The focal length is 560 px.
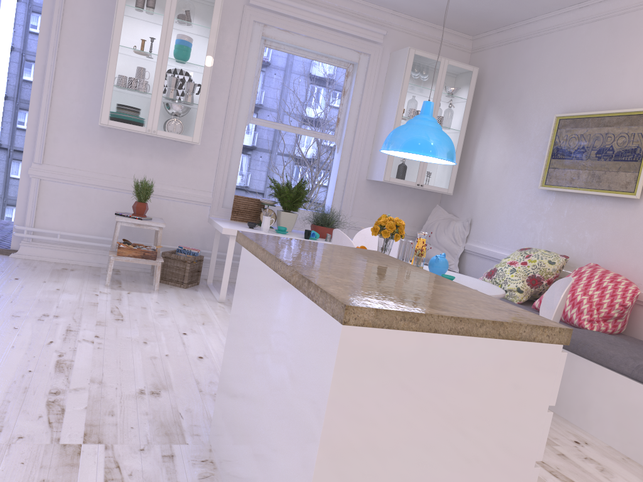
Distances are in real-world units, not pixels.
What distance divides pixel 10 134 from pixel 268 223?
4.96 metres

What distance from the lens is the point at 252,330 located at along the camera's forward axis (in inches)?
73.7

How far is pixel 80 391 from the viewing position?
8.08ft

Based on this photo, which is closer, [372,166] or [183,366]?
[183,366]

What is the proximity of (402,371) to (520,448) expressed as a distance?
0.44 metres

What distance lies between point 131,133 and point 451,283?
154 inches

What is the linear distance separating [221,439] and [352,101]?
4.28 m

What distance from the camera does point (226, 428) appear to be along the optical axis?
2.02 meters

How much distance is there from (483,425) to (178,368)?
195 cm

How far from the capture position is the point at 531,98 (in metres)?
5.05

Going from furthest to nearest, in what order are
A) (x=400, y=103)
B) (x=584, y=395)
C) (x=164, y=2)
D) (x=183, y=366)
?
(x=400, y=103), (x=164, y=2), (x=584, y=395), (x=183, y=366)

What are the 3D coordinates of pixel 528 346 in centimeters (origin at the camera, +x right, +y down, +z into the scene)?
(52, 27, 141)

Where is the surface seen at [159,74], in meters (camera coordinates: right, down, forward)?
(-1.34, -1.38, 4.62)

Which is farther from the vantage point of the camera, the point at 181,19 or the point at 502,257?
the point at 502,257

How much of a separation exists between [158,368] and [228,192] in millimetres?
2746

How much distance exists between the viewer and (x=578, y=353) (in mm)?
3264

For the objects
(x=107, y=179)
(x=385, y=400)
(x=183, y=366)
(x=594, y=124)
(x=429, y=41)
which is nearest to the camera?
(x=385, y=400)

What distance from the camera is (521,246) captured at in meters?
4.90

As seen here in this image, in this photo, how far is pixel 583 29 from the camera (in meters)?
4.58

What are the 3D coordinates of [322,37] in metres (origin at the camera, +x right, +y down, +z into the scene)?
(0.01, -1.99, 5.44)

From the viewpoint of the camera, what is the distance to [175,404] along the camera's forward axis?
2.51 metres

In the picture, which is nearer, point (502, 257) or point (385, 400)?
point (385, 400)

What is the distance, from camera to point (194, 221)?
5.30 meters
